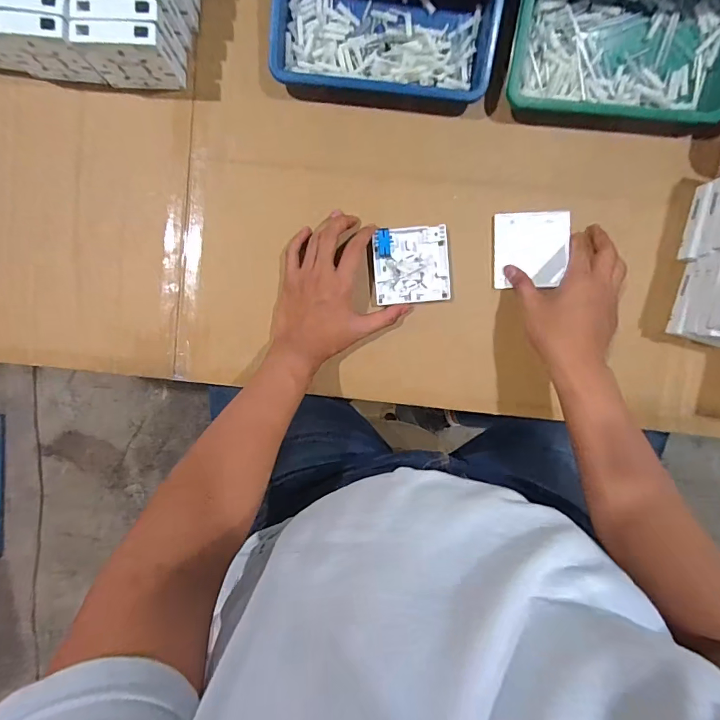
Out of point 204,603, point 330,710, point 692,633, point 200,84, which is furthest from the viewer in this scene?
point 200,84

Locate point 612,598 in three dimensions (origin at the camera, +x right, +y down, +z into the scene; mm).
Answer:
(176, 166, 316)

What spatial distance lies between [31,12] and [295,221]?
32.0cm

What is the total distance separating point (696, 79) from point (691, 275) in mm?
214

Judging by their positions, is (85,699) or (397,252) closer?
(85,699)

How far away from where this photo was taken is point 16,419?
1.28 m

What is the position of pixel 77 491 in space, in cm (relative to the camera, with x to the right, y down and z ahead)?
(-88.5, 41.1, 130.4)

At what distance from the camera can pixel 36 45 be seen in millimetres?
423

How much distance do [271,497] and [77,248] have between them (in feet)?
1.25

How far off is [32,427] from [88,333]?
41.04 inches

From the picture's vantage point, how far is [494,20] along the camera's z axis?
46.1 centimetres

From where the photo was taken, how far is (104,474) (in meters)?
1.31

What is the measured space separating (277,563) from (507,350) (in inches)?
14.40

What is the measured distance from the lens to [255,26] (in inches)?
19.32

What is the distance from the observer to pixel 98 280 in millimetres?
506

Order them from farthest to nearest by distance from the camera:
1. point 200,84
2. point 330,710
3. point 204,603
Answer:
point 200,84
point 204,603
point 330,710

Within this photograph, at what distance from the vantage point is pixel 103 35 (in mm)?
411

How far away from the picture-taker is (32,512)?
4.182 ft

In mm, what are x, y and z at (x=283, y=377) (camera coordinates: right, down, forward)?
(-79, 17, 438)

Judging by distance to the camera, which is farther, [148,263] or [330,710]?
[148,263]

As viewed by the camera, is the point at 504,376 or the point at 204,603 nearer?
the point at 204,603

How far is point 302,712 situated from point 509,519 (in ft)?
0.74

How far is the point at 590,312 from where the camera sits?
1.470 feet
